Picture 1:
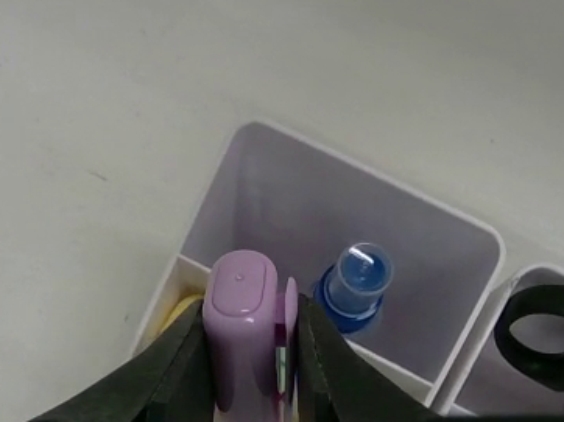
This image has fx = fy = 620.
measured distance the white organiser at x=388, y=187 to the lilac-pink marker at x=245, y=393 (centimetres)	9
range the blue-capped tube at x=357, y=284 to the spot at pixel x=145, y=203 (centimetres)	18
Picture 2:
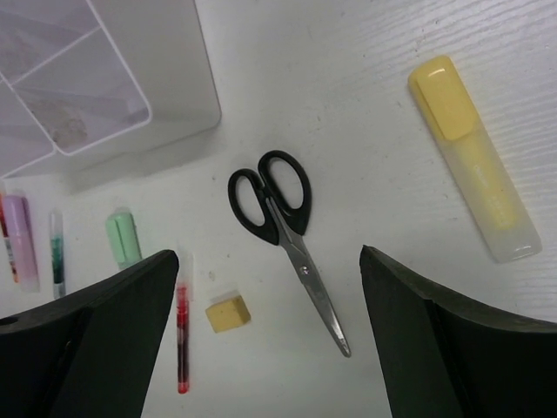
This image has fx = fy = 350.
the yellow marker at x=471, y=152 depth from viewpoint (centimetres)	18
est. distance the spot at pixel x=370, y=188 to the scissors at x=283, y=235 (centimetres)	7
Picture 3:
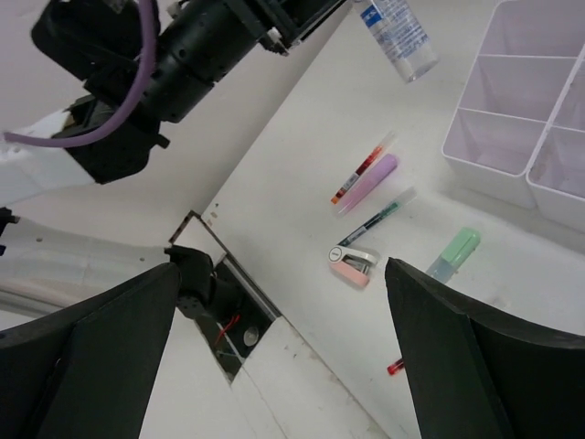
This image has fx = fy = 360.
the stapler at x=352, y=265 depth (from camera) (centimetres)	47
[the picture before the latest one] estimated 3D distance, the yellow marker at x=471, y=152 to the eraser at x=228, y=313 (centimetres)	21
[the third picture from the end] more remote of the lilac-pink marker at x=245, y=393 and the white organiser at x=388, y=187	white organiser
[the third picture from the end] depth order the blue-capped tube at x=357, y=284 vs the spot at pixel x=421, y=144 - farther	spot at pixel x=421, y=144
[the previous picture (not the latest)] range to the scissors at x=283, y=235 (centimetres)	25
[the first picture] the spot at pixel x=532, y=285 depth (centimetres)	19
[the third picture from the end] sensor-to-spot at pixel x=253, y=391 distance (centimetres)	13
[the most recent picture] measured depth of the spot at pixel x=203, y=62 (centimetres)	28
